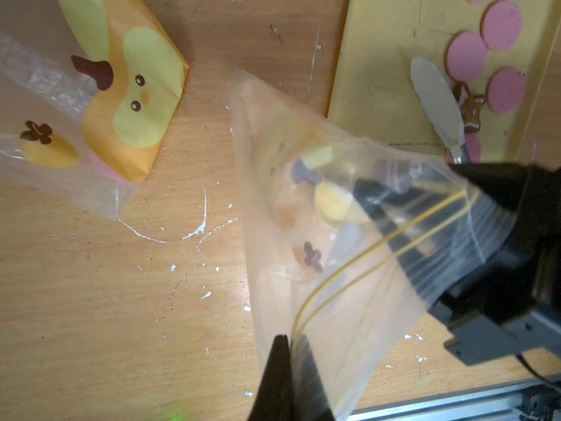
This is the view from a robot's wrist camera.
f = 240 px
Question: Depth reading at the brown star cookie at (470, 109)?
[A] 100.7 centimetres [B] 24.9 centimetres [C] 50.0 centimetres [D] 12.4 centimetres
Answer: B

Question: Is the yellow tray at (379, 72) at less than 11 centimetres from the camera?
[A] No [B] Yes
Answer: A

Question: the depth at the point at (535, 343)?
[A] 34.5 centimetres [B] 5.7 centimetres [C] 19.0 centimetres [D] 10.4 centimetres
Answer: D

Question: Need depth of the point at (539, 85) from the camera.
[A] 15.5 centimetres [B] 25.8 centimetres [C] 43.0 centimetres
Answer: B

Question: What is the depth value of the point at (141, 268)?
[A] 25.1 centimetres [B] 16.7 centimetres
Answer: A

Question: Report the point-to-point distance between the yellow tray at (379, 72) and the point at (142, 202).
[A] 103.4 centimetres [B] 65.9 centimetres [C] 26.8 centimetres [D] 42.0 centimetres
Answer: C

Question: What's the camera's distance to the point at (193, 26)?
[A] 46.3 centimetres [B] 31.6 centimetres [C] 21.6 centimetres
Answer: C

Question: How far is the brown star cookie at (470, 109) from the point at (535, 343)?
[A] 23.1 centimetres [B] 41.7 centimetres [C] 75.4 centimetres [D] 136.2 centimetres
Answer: A

